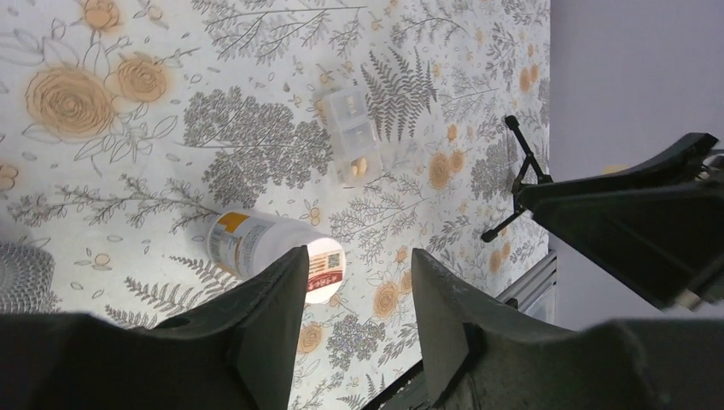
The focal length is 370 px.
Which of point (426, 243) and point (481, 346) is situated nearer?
point (481, 346)

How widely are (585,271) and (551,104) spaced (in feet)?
1.156

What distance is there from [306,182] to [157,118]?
127mm

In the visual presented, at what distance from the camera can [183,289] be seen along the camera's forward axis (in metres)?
0.261

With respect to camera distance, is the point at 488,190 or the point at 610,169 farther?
the point at 610,169

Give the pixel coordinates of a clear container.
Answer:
(354,137)

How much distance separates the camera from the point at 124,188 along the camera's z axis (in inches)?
9.03

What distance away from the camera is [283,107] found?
30.3cm

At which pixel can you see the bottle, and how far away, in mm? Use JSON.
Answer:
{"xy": [256, 243], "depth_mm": 215}

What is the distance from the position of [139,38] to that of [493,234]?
0.487 metres

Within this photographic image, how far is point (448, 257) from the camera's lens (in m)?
0.499

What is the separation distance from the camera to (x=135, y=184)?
0.234m

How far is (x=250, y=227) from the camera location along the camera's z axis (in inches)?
8.95

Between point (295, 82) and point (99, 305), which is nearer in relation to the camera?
point (99, 305)

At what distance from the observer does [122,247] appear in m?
0.232

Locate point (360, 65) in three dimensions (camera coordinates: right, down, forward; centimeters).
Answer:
(-0.3, -14.0, 35.6)

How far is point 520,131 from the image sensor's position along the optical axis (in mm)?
568

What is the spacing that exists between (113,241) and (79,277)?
2.7 cm

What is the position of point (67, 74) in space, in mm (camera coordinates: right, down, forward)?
(-168, -76, 205)
